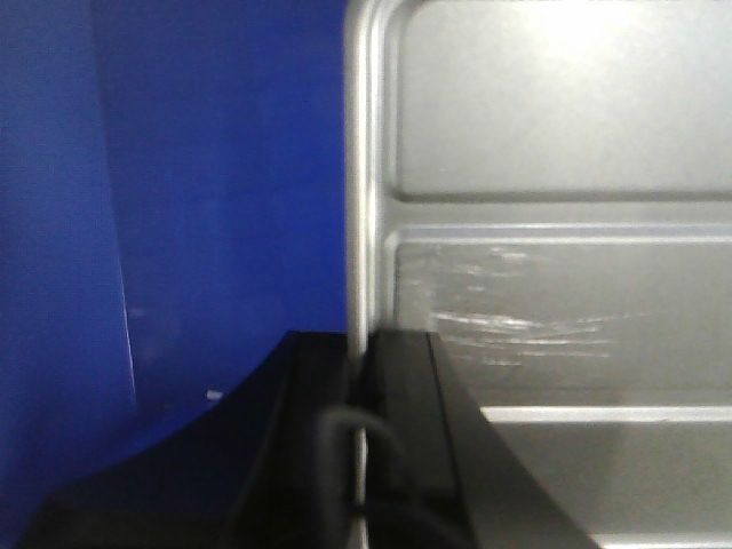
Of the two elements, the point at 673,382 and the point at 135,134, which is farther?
the point at 135,134

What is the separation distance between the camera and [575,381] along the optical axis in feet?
0.435

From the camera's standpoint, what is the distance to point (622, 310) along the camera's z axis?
0.129 metres

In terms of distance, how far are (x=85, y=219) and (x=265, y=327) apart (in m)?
0.103

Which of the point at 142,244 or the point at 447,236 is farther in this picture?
the point at 142,244

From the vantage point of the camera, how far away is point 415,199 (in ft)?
0.369

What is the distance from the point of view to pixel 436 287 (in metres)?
0.118

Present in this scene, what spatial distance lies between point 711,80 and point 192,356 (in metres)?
0.264

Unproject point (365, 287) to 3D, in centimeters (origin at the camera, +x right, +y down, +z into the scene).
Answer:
(0.2, 0.7, 11.0)

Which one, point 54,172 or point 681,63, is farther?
point 54,172

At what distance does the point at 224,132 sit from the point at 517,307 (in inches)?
8.17

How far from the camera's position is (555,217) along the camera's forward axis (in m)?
0.117

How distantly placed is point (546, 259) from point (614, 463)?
5.6 centimetres

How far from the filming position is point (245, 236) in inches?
11.58

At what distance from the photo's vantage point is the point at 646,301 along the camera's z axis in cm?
12.8

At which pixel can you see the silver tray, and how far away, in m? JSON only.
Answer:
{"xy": [549, 172], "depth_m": 0.113}

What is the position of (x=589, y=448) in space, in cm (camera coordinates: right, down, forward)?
(5.7, 4.8, 13.7)

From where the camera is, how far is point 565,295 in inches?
4.97
